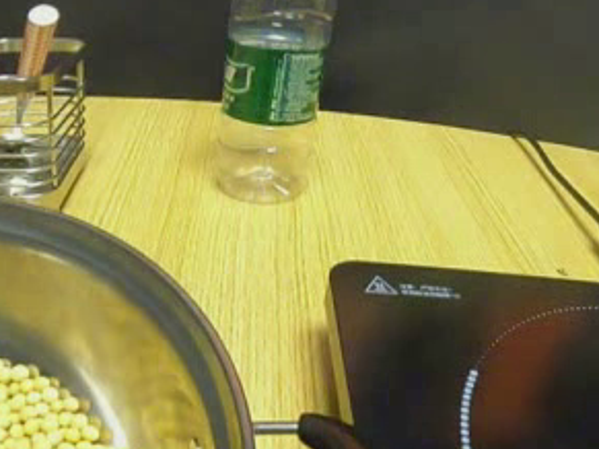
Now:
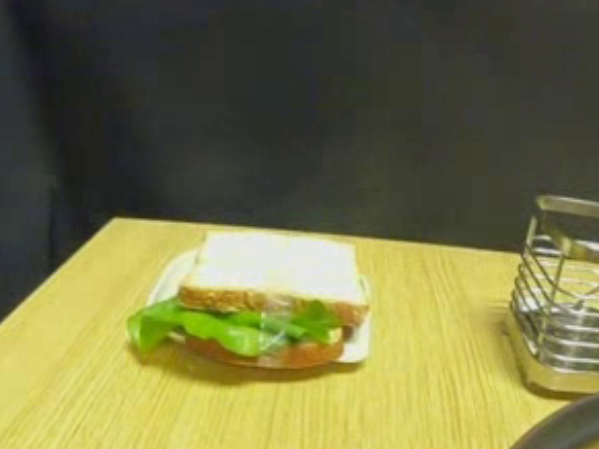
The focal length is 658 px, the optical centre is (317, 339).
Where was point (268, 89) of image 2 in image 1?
out of view
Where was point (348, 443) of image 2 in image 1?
out of view
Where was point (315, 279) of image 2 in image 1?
out of view
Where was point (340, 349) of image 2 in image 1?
out of view
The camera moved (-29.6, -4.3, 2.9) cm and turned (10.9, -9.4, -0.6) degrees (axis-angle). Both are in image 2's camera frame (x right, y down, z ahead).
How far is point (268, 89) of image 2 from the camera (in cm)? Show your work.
Same point in image 1: out of view, so can't triangulate
Depth ≈ 62.5 cm
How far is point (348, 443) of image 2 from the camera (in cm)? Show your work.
Same point in image 1: out of view, so can't triangulate
Depth ≈ 31.9 cm
